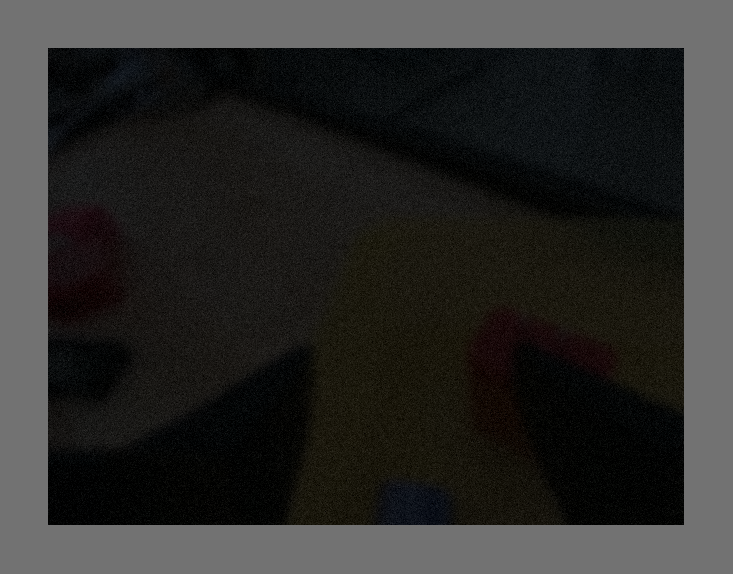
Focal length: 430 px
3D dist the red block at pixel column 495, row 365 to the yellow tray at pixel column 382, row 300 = 3.3 inches
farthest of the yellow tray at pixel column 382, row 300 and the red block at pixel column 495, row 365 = The yellow tray
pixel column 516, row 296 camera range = 8.3 inches
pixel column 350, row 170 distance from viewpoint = 14.5 inches
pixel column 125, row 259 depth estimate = 13.6 inches
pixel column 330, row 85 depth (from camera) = 112.1 inches
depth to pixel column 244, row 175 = 15.8 inches
